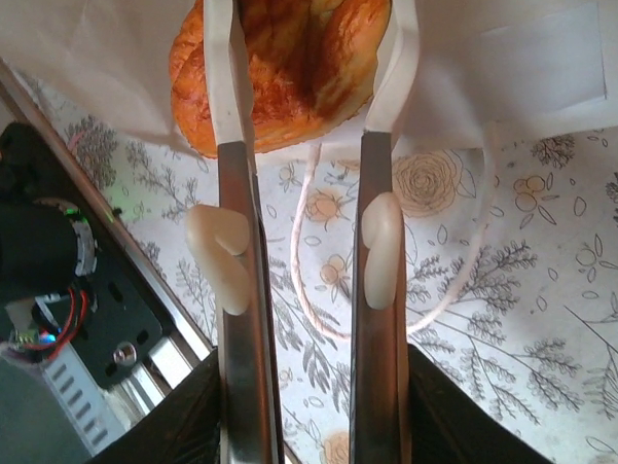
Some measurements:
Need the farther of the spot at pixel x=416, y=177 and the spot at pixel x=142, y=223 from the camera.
My answer is the spot at pixel x=142, y=223.
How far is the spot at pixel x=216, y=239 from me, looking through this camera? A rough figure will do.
About 8 cm from the camera.
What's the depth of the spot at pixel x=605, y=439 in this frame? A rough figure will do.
Roughly 19 cm from the viewpoint.
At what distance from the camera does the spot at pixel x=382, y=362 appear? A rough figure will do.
Estimated at 8 cm.
